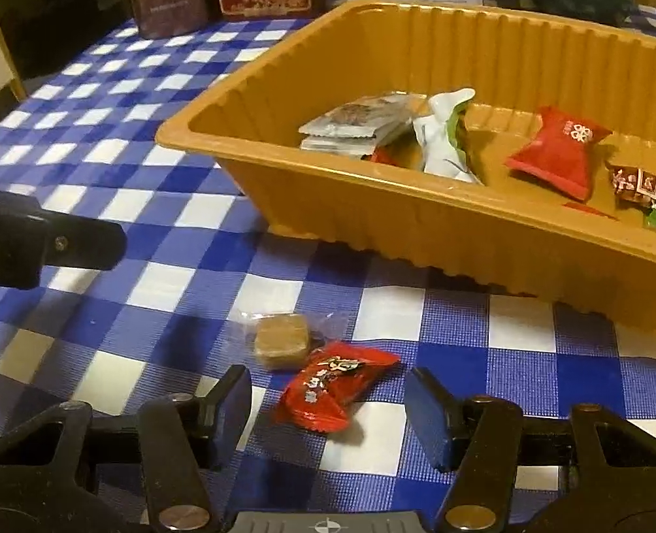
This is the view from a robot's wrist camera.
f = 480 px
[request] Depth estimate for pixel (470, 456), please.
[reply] about 2.9 inches
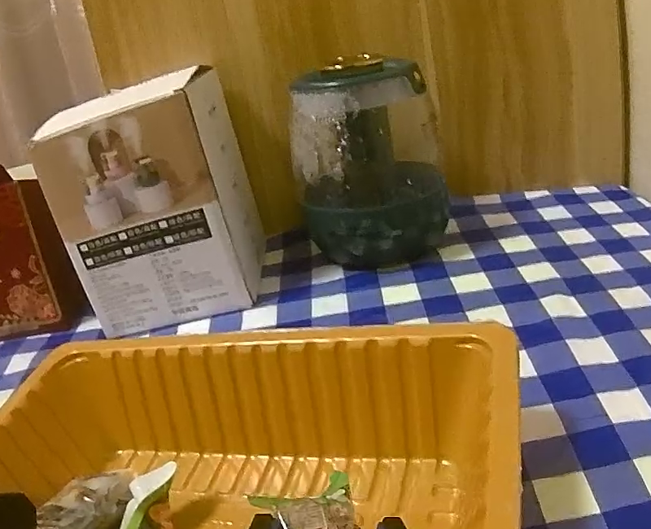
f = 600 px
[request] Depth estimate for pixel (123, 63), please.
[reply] about 20.9 inches
